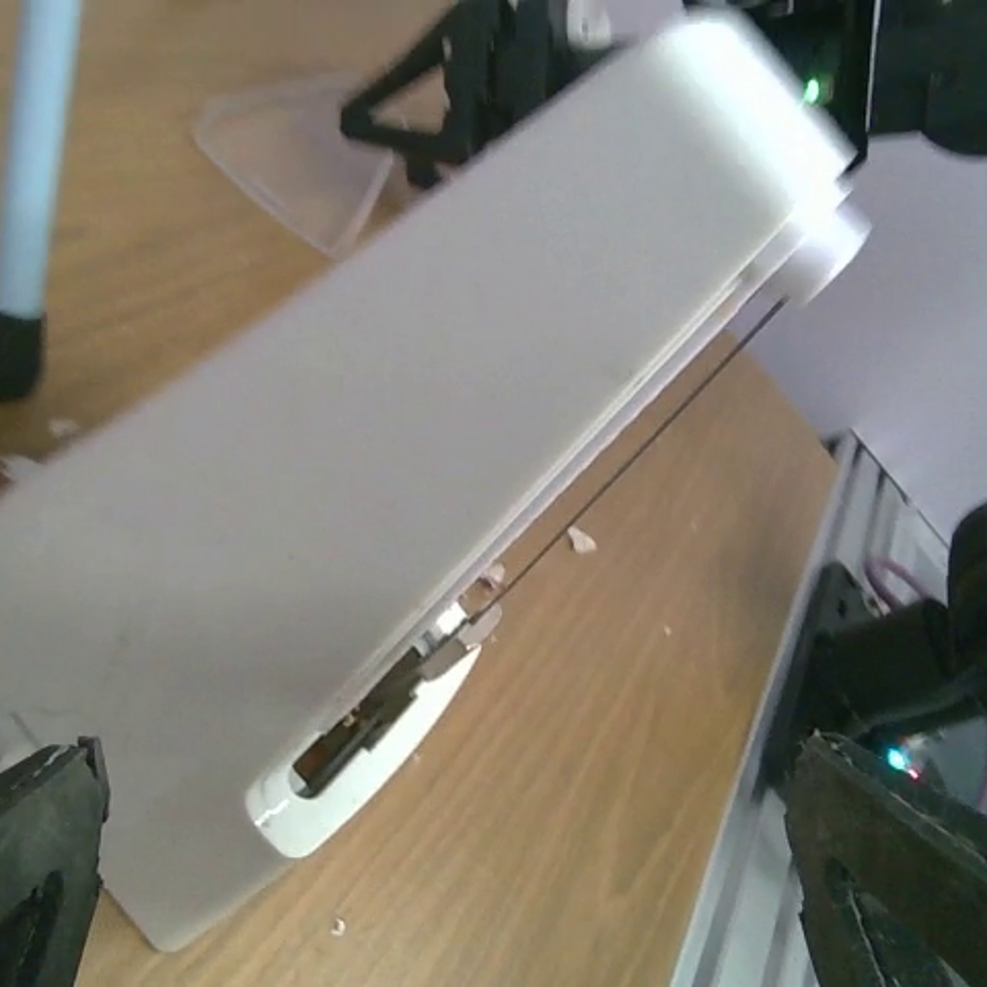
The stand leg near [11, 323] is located 18.7 cm from the end effector's fingertips.
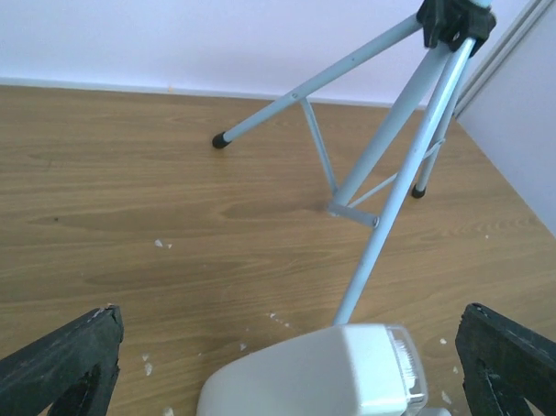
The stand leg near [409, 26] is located 27.9 cm from the end effector's fingertips.
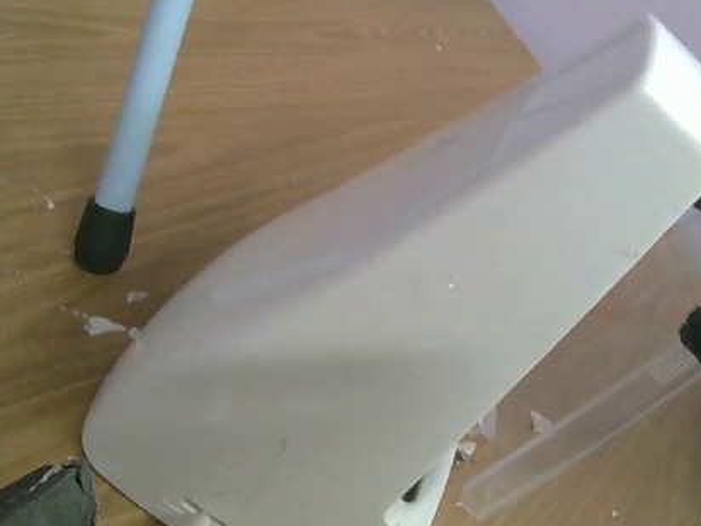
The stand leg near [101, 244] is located 18.4 cm from the end effector's fingertips.
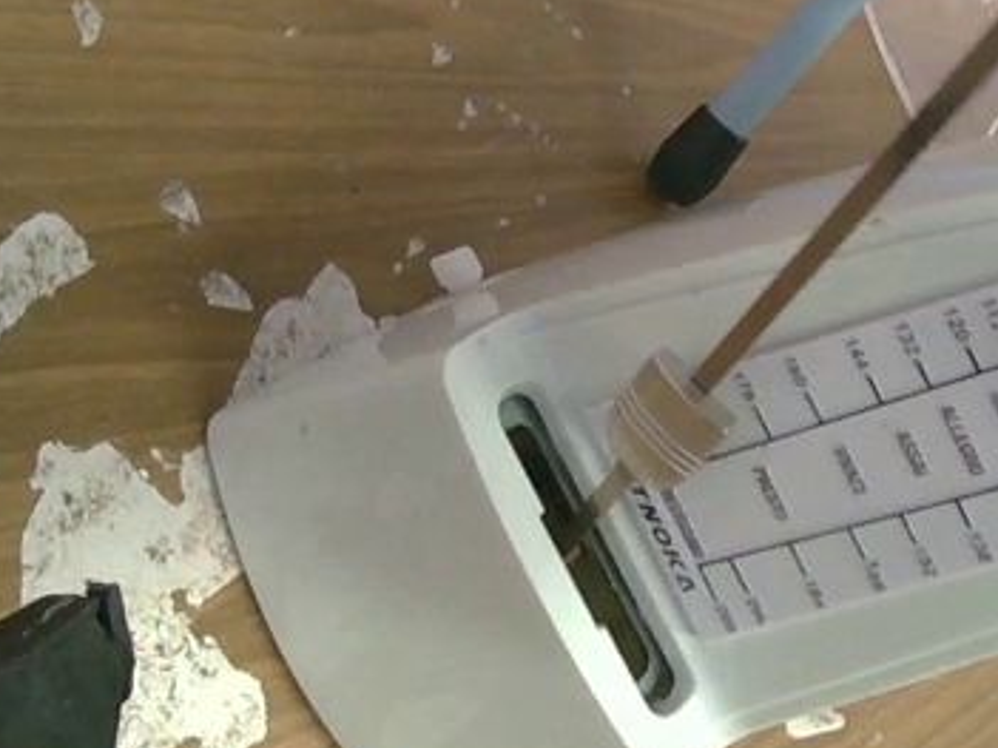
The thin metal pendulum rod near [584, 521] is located 8.3 cm from the end effector's fingertips.
